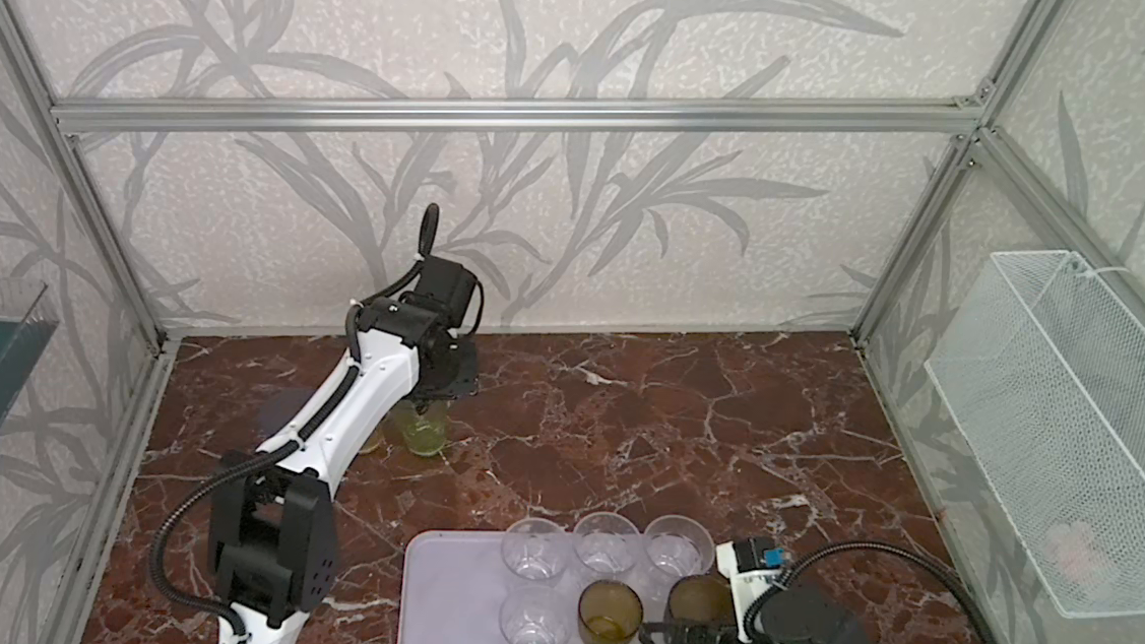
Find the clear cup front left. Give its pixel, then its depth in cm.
(533, 548), 92.7 cm
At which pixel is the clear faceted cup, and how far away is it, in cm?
(682, 544), 94.0 cm
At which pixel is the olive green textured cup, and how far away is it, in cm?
(608, 616), 90.6 cm
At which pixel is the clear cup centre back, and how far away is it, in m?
(606, 543), 0.940 m
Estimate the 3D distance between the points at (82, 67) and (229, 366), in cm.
45.8
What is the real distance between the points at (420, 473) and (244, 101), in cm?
54.9
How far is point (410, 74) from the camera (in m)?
0.950
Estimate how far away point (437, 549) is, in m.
0.984
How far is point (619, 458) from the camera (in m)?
1.087
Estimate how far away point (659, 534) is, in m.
0.931
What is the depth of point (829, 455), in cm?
109.2
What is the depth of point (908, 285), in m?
1.165
